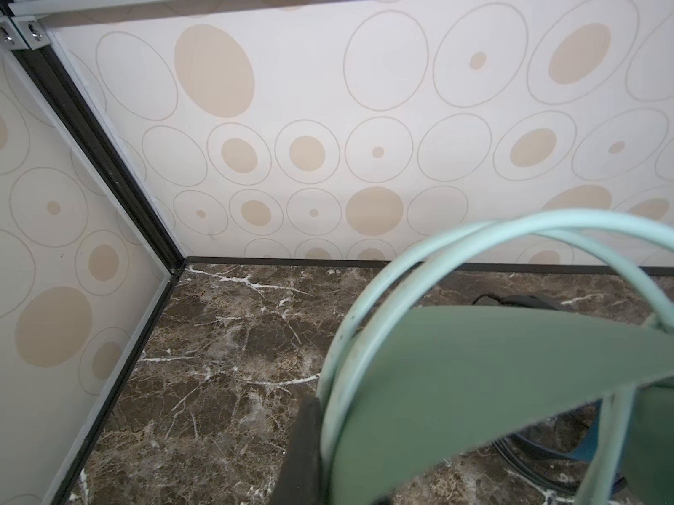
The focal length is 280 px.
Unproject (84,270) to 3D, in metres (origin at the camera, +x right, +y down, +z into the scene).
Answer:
(-0.398, 0.026, 0.429)

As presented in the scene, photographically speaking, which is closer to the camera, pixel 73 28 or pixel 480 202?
pixel 73 28

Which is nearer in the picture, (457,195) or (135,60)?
(135,60)

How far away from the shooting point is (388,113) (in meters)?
0.400

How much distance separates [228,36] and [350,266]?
15.26 inches

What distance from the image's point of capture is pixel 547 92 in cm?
37.2

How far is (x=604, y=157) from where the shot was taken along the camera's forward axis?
42.7cm

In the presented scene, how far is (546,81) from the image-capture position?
362 millimetres

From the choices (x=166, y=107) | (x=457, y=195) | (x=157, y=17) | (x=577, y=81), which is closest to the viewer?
(x=157, y=17)

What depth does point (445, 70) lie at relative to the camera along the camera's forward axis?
35.9 cm

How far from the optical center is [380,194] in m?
0.494

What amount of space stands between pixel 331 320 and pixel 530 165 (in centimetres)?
38.7

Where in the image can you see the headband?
[494,371]

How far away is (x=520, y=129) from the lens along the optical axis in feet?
1.333

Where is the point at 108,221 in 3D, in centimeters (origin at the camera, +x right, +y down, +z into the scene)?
(-39.5, -4.9, 47.2)

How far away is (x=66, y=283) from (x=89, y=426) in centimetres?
21.8

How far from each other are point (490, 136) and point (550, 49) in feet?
0.344

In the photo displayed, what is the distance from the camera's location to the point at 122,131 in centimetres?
43.2
